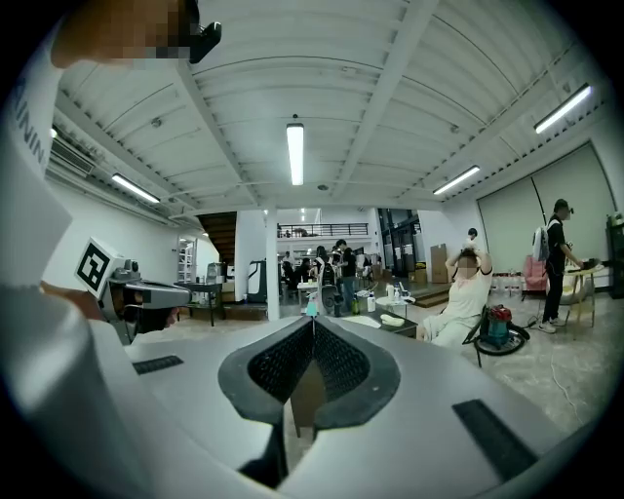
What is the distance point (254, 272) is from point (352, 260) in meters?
2.376

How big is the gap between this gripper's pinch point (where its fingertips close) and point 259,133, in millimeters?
2247

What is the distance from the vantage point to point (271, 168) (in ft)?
7.752

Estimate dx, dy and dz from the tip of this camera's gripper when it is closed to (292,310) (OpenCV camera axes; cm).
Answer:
(-53.1, 146.5, 319.2)

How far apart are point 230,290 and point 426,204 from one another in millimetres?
5856

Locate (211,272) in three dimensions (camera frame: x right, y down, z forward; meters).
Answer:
(-3.121, 0.797, 3.893)

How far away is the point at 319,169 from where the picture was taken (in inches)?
98.27

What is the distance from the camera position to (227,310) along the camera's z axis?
9.636 ft

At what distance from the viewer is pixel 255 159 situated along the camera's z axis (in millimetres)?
2090

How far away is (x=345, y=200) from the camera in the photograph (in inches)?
135.88

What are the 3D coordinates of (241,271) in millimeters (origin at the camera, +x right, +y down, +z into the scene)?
(-1804, 626, 3389)

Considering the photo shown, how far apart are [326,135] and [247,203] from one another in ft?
7.949

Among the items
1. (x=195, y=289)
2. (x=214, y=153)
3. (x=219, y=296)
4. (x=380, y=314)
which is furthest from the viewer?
(x=219, y=296)

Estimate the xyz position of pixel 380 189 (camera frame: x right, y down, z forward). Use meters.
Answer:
(1.575, -1.352, 3.254)

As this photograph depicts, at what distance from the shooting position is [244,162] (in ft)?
6.922

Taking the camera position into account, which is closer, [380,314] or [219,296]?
[380,314]

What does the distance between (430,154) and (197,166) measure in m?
3.983

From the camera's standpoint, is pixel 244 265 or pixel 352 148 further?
pixel 244 265

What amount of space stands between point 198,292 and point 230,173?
273.6cm

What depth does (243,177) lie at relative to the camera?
238.8 cm

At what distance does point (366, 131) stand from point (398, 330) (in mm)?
2060

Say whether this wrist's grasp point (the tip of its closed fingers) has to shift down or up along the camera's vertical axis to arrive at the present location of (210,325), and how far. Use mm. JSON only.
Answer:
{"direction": "down", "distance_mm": 1564}

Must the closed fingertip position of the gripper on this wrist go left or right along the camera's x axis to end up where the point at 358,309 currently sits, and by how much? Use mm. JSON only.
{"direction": "right", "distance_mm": 350}

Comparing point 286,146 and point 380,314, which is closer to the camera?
point 380,314

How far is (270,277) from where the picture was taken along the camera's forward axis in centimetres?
306.7

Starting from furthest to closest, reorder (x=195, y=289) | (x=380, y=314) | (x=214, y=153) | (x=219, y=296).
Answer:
(x=219, y=296), (x=195, y=289), (x=214, y=153), (x=380, y=314)

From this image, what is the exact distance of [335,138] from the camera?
1798mm
